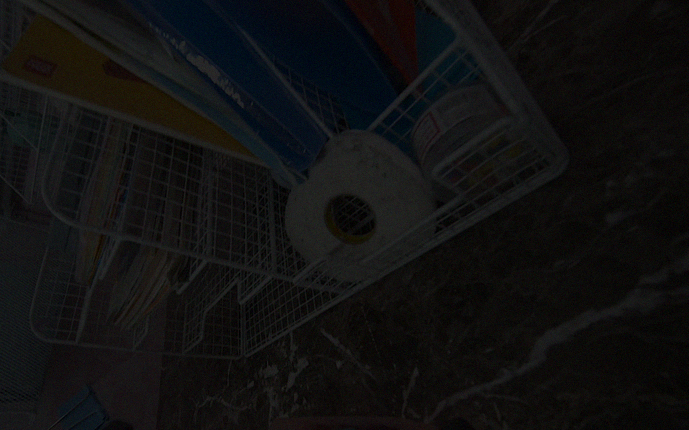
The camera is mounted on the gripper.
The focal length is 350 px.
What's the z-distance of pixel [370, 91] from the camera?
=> Approximately 11.8 inches.
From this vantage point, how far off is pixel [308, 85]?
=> Around 11.1 inches.
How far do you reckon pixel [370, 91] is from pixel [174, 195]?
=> approx 6.8 inches
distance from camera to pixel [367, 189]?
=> Roughly 10.1 inches.
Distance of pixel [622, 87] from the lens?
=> 8.9 inches.
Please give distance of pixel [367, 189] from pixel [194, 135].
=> I get 5.3 inches.
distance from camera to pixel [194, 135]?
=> Around 10.0 inches.
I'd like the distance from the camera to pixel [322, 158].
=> Somewhere near 10.6 inches.
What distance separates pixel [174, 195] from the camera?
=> That's 9.6 inches.
